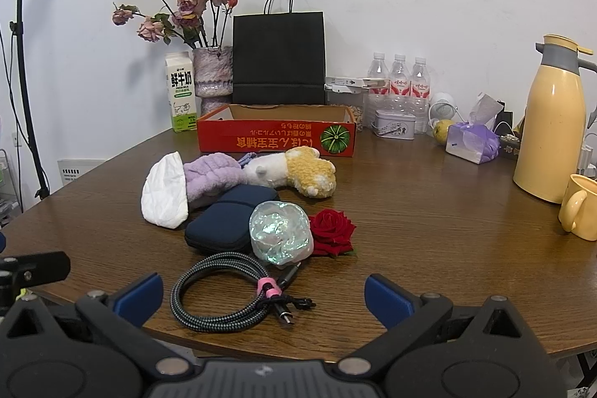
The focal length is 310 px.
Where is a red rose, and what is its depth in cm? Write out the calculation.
Location: (332, 230)
Edges: (331, 209), (335, 255)
Span in the image = √((335 − 331)² + (255 − 209)²) = 46 px
Actual span ≈ 4.8 cm
Distance = focal length × actual span / span in the image = 310 × 4.8 / 46 = 32.3 cm
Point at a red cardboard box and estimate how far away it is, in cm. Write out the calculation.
Location: (232, 128)
Edges: (196, 127), (355, 131)
Span in the image = √((355 − 196)² + (131 − 127)²) = 159 px
Actual span ≈ 31.8 cm
Distance = focal length × actual span / span in the image = 310 × 31.8 / 159 = 62.0 cm
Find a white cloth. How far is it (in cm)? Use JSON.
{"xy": [163, 194], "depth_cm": 38.3}
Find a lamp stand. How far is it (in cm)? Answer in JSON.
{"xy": [24, 94], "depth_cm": 70.8}
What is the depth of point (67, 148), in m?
1.214
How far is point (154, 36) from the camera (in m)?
0.694
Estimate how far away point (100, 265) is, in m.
0.300
